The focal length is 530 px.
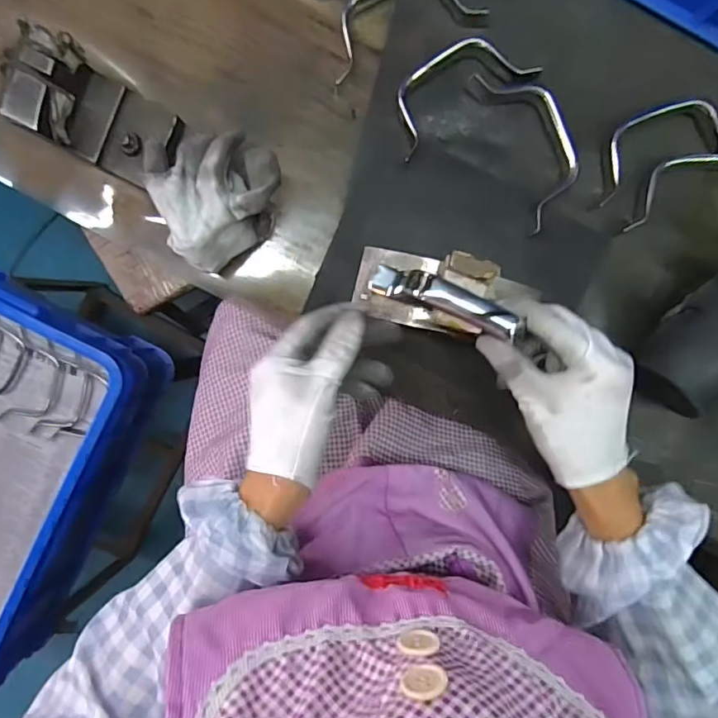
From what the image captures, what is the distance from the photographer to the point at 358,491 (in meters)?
0.424

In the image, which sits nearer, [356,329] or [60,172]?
[356,329]

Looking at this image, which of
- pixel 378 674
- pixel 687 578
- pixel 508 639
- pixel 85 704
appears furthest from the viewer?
pixel 687 578

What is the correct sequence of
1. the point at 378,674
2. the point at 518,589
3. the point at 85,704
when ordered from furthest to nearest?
the point at 518,589
the point at 85,704
the point at 378,674

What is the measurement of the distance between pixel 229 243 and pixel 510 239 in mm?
226

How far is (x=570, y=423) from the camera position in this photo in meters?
0.323

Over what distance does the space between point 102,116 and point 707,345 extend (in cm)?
48.5

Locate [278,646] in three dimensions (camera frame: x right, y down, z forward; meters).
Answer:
(-0.039, 0.140, 0.245)

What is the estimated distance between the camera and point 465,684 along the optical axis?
0.683ft

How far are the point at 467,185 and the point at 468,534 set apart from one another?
0.923 ft

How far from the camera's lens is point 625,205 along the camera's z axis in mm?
461

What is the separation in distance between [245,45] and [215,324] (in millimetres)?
266

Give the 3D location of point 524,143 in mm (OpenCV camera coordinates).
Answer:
(134, -173, 446)

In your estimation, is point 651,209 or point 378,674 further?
point 651,209

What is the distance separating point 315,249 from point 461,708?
0.347 m

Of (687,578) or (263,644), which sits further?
(687,578)

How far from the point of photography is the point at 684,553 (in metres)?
0.321

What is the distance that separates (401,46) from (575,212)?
19.5 centimetres

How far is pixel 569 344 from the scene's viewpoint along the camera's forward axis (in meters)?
0.324

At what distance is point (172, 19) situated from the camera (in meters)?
0.438

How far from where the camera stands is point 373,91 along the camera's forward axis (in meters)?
0.444

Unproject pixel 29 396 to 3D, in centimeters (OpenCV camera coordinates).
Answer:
(-42.3, 4.9, 66.1)

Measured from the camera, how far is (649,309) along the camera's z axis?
0.445 meters
